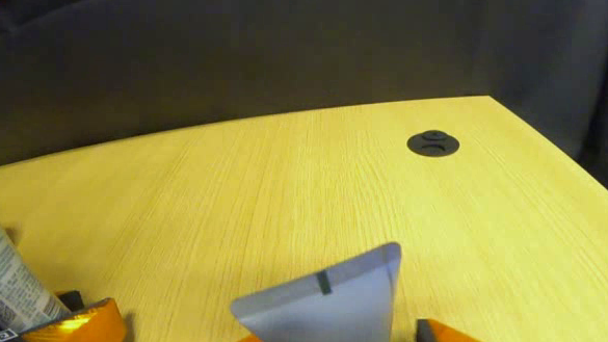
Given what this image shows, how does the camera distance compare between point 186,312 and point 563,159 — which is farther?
point 563,159

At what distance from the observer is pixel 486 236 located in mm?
204

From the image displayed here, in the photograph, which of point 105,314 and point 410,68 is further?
point 410,68

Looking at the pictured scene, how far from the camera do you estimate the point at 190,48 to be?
362mm

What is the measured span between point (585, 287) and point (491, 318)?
7.3 cm

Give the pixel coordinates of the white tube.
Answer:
[331, 322]

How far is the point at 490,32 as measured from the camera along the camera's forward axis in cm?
35.0

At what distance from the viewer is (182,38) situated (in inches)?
13.85

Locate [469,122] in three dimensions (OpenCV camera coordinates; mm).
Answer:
(193, -68, 356)

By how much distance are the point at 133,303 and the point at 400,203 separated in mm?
222

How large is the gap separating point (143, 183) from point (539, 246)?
38.0 centimetres

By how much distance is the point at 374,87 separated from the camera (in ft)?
1.355

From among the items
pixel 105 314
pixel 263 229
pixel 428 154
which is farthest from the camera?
pixel 428 154

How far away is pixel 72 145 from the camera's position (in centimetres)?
45.2

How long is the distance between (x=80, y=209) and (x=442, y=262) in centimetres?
37.1

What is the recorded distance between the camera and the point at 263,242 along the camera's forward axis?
24.0 centimetres

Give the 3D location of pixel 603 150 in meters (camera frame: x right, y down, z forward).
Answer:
(0.497, -0.047, 0.393)

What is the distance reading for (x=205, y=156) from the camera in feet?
1.221
